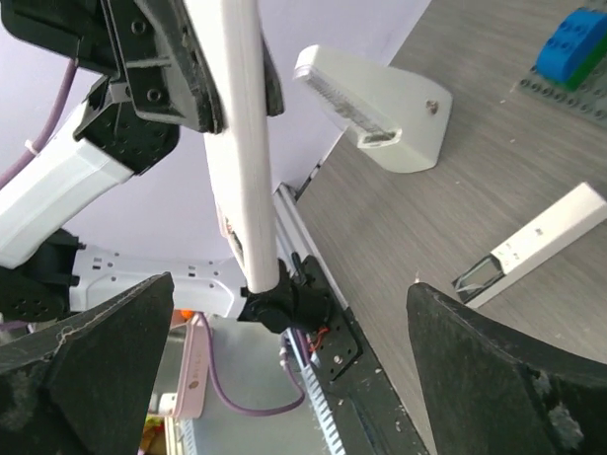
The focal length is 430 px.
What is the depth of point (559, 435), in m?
0.063
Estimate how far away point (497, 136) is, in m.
0.473
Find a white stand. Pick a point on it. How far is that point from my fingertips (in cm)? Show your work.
Where the fingertips would meet: pixel (287, 286), depth ~ 14.9 cm
White stand: pixel (391, 103), depth ~ 49.7 cm
Forward = object depth - fingertip depth = 49.7 - 14.9 = 34.8 cm
Right of the fingertips ~ 11.4 cm
Down from the fingertips ~ -17.5 cm
Straight-line distance = sqrt(forward**2 + right**2 + down**2) = sqrt(34.8**2 + 11.4**2 + (-17.5)**2) = 40.6 cm
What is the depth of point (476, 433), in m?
0.092
